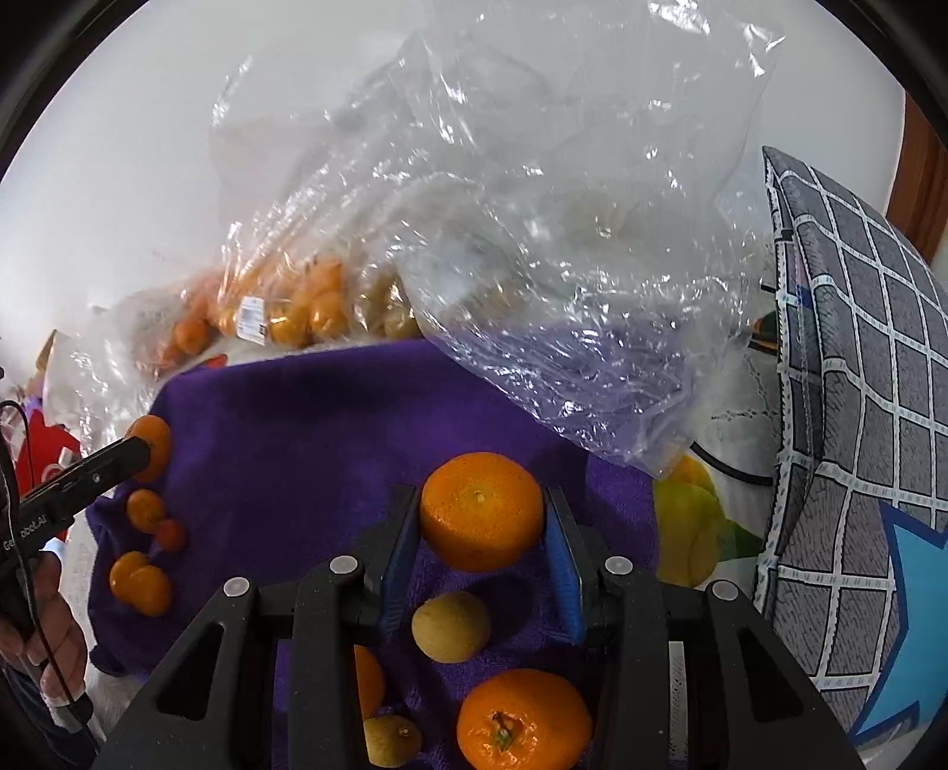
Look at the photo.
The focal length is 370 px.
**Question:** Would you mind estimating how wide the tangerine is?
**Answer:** 38 mm

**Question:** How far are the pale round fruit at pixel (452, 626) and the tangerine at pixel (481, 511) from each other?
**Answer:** 43 mm

